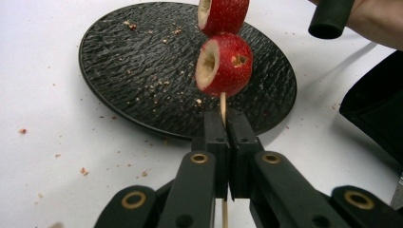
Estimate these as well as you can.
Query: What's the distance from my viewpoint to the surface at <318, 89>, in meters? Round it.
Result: 0.25 m.
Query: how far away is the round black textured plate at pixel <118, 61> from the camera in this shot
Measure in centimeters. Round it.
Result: It's roughly 19 cm from the lens.
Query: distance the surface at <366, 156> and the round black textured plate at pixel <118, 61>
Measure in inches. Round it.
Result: Somewhere around 10 in.
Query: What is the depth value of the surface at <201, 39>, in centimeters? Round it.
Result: I'd estimate 24 cm.
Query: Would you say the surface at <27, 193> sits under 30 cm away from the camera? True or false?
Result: true
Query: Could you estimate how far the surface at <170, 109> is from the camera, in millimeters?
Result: Somewhere near 162 mm.
